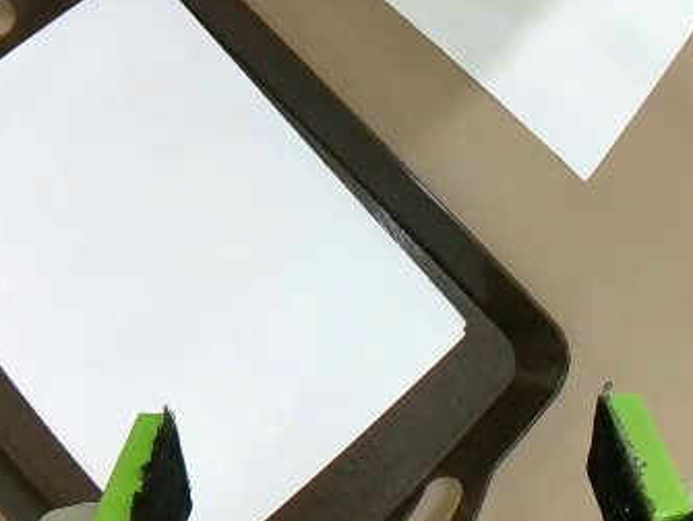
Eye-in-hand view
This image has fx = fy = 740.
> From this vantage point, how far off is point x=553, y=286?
around 453 millimeters
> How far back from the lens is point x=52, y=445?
around 378 millimeters
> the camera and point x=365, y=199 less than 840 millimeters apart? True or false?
true
